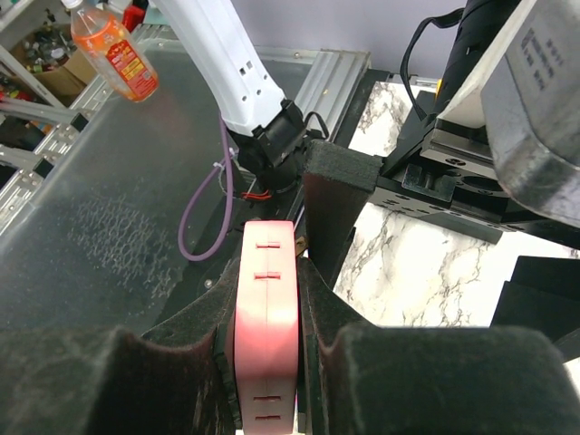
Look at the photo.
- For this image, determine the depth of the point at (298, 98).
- 62.2 cm
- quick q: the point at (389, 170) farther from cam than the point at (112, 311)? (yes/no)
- no
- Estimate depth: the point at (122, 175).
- 63.2 cm
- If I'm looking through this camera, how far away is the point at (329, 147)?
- 10.0 cm
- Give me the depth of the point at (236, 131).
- 41.5 cm
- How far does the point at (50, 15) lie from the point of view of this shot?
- 204.2 cm
